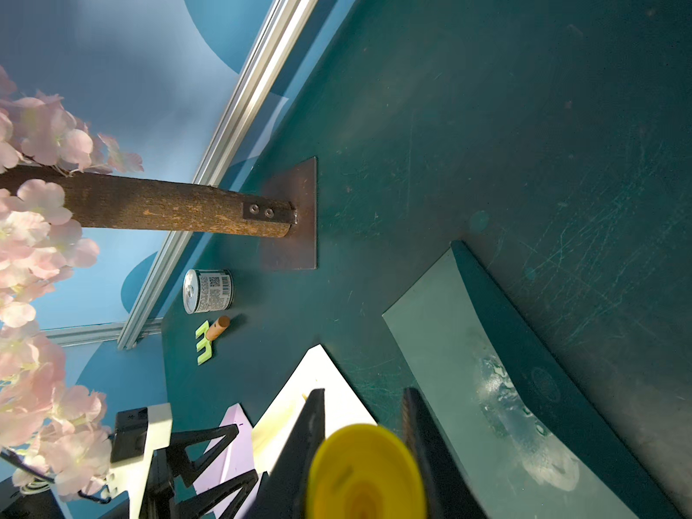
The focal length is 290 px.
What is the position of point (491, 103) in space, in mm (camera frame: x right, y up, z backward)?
(123, 123, -235)

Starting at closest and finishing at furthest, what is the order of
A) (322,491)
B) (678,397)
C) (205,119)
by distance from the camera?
(322,491)
(678,397)
(205,119)

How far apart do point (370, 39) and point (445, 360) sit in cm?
33.9

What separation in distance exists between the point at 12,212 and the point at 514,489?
40.2cm

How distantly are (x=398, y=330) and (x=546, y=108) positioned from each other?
214mm

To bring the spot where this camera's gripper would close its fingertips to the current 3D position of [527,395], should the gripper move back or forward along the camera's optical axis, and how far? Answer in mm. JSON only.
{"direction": "forward", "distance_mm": 73}

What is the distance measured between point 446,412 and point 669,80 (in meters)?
0.27

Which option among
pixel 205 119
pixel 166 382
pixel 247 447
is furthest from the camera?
pixel 166 382

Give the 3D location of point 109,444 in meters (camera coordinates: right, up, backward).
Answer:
(-0.238, -0.173, -0.311)

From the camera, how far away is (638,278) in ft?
0.57

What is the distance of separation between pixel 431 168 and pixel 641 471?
0.24 m

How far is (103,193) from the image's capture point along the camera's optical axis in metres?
0.27

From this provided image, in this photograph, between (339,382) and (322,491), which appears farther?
(339,382)

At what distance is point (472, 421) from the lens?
0.24 metres

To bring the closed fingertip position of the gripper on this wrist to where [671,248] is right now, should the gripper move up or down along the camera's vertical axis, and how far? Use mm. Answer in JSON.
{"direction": "up", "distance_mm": 51}

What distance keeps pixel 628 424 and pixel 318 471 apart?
8.47 inches

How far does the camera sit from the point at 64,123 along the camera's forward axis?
0.743 ft

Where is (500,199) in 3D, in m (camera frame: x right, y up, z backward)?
(0.125, 0.046, -0.230)

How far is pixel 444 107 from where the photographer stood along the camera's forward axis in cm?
26.4

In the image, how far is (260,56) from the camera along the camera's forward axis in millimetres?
360

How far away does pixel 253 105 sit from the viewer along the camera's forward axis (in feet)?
1.30

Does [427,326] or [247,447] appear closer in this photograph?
[427,326]

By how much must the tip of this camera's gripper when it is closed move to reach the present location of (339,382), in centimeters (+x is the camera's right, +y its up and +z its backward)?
(-1.5, -8.7, -25.1)

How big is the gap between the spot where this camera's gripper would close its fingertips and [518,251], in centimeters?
18.4

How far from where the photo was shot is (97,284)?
2.174 ft

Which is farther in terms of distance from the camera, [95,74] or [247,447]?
[247,447]

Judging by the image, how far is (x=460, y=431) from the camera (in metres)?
0.25
